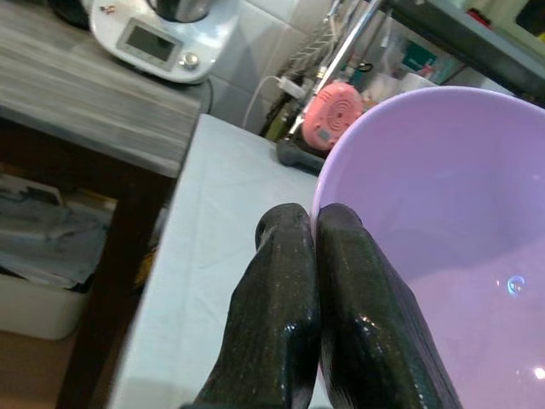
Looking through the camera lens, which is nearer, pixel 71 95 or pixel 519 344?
pixel 519 344

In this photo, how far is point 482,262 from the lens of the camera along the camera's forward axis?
0.15 meters

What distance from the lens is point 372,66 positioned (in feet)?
3.22

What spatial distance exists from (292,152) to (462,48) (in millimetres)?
511

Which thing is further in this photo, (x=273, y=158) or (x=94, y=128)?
(x=273, y=158)

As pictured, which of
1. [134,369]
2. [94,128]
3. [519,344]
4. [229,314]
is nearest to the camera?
[229,314]

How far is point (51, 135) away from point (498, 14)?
3.494ft

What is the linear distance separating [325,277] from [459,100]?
89 millimetres

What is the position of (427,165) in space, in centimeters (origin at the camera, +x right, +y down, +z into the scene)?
(6.0, -1.3, 13.6)

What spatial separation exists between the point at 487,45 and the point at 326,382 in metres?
0.98

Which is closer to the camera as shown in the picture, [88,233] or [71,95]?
[71,95]

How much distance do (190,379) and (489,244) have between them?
7.51 inches

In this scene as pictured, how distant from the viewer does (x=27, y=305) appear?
863mm

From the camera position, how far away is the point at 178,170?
0.48m

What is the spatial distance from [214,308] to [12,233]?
31.41 inches

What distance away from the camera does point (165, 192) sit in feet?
1.63

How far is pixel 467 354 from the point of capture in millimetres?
137

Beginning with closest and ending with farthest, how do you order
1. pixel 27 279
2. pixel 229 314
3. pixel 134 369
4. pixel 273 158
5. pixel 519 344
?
pixel 229 314, pixel 519 344, pixel 134 369, pixel 273 158, pixel 27 279

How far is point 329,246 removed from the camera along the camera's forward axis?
0.07m

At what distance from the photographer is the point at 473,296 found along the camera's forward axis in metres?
0.14

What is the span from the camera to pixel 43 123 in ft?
1.37

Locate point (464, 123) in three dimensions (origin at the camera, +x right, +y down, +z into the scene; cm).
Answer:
(7.0, -2.8, 12.8)

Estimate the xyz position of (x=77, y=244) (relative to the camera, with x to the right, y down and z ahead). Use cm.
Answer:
(-51.4, 12.1, 89.9)
